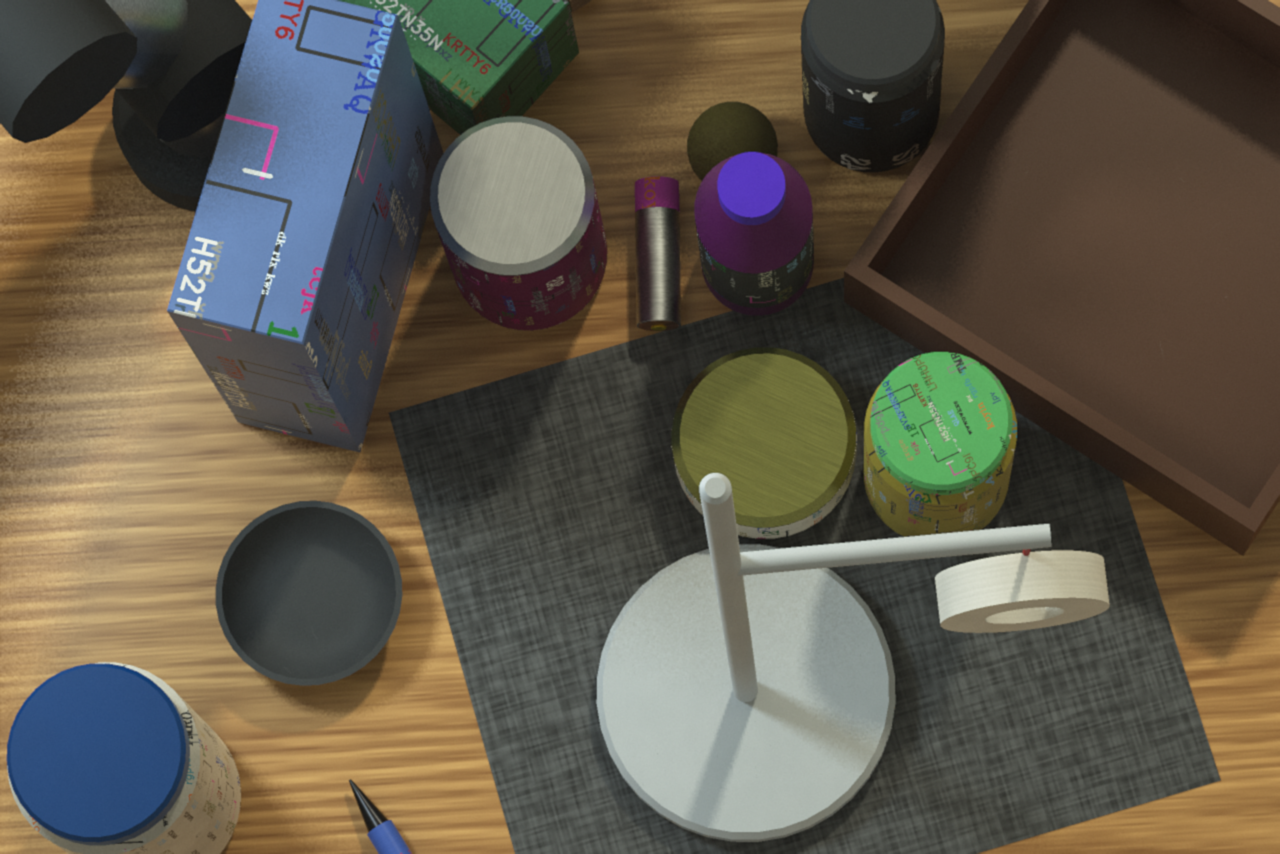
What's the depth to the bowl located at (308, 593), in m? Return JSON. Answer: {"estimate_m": 1.95}
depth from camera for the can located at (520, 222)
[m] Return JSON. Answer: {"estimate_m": 1.87}
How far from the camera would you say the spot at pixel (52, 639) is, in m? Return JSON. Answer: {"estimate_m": 1.96}
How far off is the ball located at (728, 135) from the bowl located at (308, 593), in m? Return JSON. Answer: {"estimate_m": 0.29}
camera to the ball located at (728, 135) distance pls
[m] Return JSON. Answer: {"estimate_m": 1.95}
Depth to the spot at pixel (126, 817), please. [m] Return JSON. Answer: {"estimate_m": 1.78}
